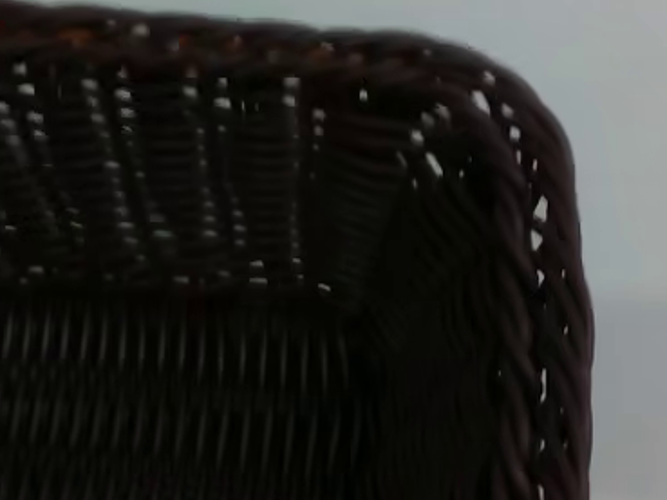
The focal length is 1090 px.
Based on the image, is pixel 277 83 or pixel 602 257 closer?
pixel 277 83

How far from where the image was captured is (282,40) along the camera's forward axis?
239 millimetres

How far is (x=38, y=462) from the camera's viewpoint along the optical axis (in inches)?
11.47

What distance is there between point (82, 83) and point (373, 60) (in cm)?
6.7

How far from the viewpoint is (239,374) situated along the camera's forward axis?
0.984ft

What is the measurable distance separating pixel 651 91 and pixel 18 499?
0.211 m

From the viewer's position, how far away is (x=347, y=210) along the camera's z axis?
0.271 m

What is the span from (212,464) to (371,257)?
0.227 feet

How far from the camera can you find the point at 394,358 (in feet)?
0.924

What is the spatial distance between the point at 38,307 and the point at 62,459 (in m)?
0.047

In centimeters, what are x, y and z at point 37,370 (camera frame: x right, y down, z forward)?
(-8.3, 3.4, 30.4)

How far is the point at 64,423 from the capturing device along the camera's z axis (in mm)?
296

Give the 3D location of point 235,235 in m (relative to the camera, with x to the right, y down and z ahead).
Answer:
(-0.026, -0.004, 0.292)

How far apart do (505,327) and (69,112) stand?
116mm

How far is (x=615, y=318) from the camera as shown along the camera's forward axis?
294mm

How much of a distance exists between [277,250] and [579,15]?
12.3cm

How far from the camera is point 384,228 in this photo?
26.9 cm

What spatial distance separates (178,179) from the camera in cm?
27.4

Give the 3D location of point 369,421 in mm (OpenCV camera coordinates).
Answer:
(9, 45, 288)
